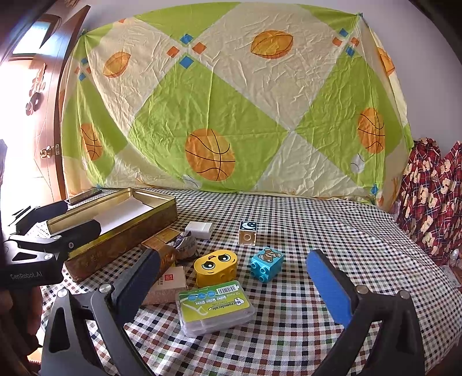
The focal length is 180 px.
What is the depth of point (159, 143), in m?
0.51
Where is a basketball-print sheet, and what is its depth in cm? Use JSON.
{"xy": [231, 110], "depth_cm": 46.6}
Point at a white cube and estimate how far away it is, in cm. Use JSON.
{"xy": [248, 233], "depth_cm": 30.8}
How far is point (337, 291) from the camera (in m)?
0.07
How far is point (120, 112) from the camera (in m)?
0.48
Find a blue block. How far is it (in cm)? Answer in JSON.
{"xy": [266, 263], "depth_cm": 22.1}
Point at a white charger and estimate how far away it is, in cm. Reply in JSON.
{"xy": [199, 229], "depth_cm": 32.0}
